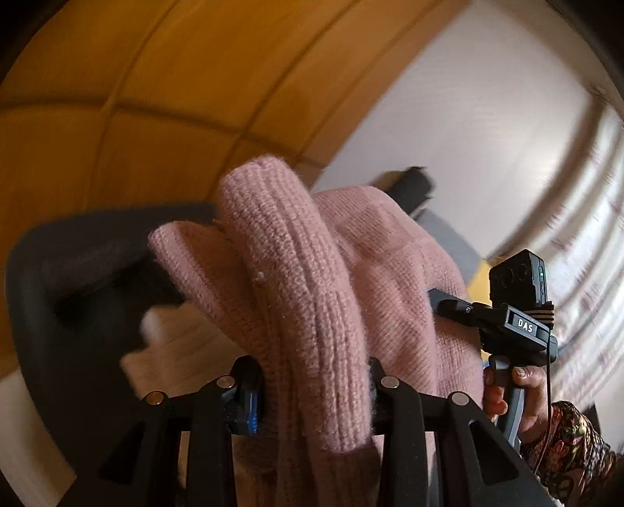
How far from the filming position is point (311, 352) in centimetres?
7.9

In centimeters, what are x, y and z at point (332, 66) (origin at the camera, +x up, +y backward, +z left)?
(63.6, -54.0, -7.7)

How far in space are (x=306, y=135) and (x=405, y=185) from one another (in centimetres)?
50.3

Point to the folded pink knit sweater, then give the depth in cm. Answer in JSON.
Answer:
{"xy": [312, 273], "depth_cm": 8.4}

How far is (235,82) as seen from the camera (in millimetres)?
372

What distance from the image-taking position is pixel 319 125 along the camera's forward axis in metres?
0.799

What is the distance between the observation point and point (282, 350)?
8.8 cm

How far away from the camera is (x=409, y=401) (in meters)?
0.074

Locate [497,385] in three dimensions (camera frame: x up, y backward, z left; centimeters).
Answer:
(-11.4, -16.2, -19.0)

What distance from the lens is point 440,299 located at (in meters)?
0.175

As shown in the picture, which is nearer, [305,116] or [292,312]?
[292,312]

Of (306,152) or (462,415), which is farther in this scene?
(306,152)

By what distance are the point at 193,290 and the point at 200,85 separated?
445 mm

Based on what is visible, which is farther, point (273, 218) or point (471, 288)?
point (471, 288)

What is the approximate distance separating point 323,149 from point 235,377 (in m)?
1.121

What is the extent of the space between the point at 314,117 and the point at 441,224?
701 mm

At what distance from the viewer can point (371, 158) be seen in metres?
1.125

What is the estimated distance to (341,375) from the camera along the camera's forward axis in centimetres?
7.6
